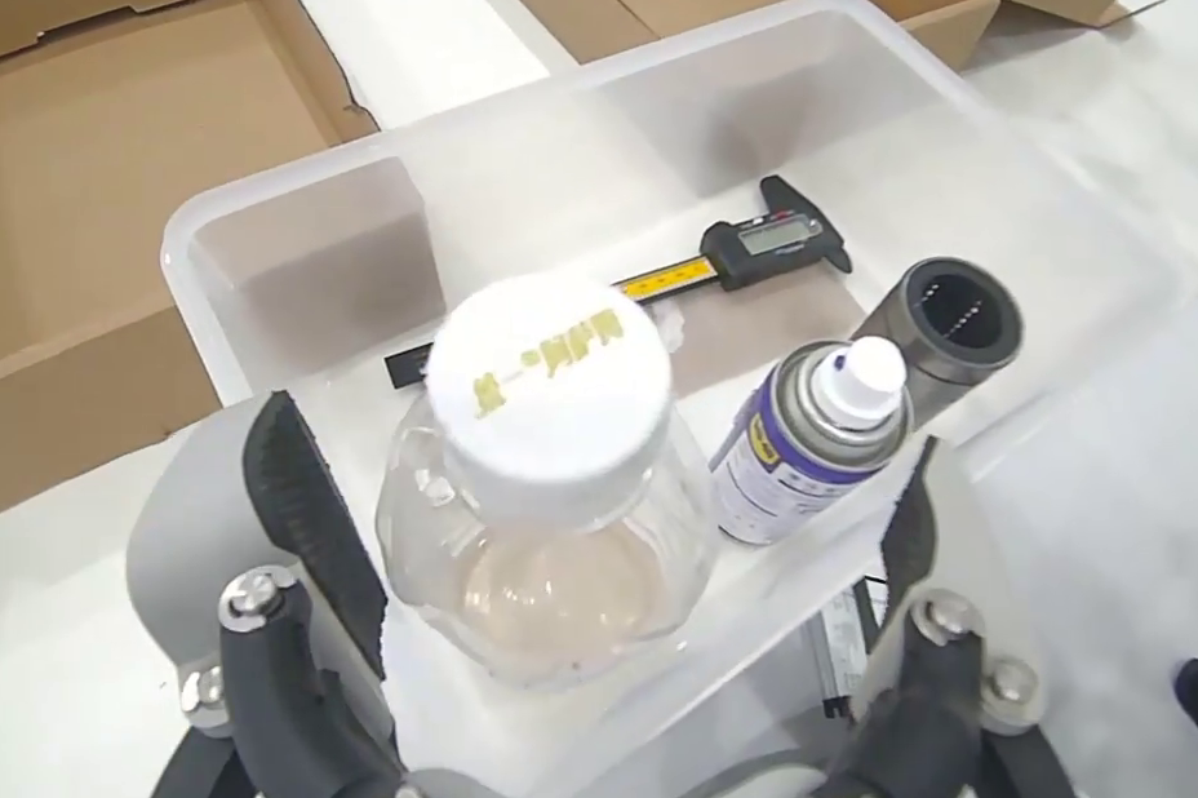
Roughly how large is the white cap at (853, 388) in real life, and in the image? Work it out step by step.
True span ~ 2.5 cm
Opposite edges: (817, 407), (904, 363)
Apparent span = sqrt((904 - 817)**2 + (407 - 363)**2) = 97 px
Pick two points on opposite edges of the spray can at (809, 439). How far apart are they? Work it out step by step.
True span ~ 4.1 cm
Opposite edges: (766, 378), (846, 491)
Apparent span = sqrt((846 - 766)**2 + (491 - 378)**2) = 138 px
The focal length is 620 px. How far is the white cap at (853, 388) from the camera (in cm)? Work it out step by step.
Depth = focal length * true span / apparent span = 620 * 2.5 / 97 = 16.0 cm
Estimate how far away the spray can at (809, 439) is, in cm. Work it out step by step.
Depth = focal length * true span / apparent span = 620 * 4.1 / 138 = 18.4 cm
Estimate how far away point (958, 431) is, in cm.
29.0
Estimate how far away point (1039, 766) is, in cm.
7.7
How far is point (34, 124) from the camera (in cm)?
31.6
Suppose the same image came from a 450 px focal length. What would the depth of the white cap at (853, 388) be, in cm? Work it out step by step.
Depth = focal length * true span / apparent span = 450 * 2.5 / 97 = 11.6 cm
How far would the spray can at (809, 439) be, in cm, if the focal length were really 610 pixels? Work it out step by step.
Depth = focal length * true span / apparent span = 610 * 4.1 / 138 = 18.1 cm
